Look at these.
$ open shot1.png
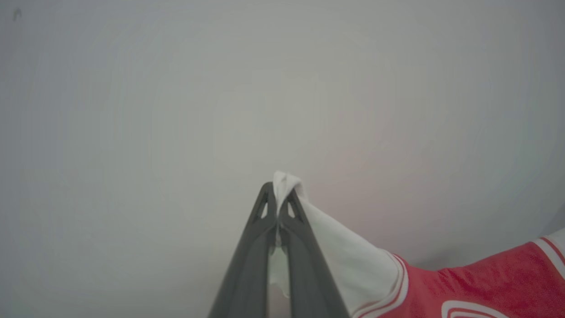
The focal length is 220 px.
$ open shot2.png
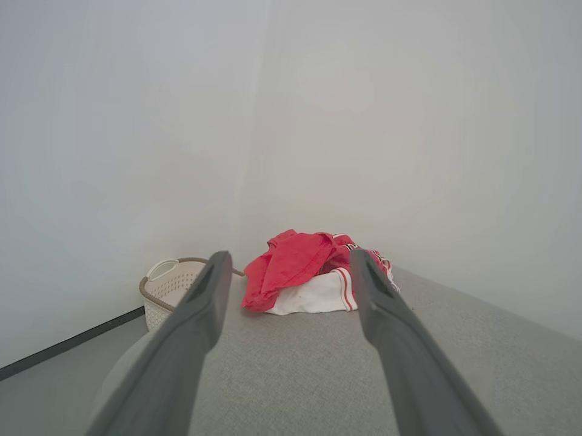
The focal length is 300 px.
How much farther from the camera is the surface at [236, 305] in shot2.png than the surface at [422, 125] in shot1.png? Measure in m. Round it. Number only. 0.06
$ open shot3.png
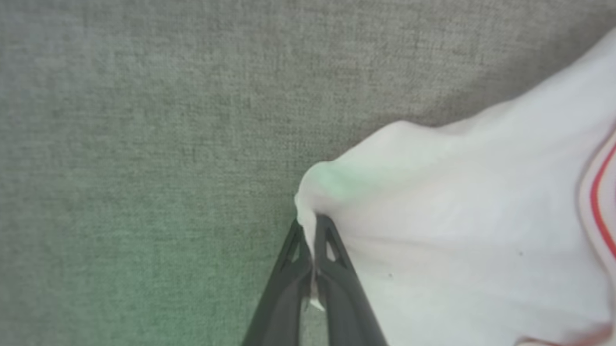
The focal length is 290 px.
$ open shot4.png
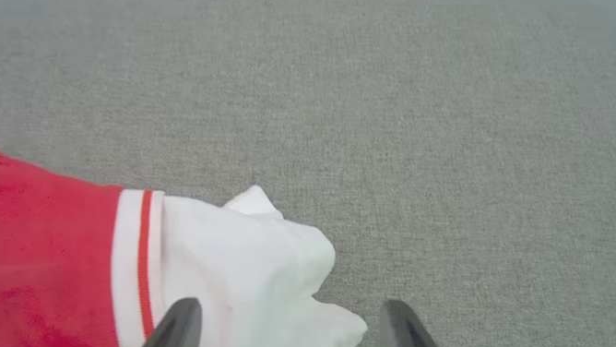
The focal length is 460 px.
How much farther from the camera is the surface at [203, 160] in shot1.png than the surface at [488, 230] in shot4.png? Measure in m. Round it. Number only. 0.07
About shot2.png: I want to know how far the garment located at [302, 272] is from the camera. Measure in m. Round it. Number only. 0.39
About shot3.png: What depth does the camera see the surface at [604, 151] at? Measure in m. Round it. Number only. 0.09
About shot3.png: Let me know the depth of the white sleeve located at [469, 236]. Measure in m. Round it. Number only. 0.10
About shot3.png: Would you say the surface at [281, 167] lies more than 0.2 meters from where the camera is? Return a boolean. false
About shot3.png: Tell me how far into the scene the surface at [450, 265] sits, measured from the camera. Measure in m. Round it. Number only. 0.10
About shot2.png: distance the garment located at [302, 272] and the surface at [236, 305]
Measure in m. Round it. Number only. 0.10
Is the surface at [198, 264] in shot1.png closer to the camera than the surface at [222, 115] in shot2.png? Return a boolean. true
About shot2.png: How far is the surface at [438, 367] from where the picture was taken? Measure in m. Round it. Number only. 0.06
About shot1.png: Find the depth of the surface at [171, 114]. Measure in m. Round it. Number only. 0.28
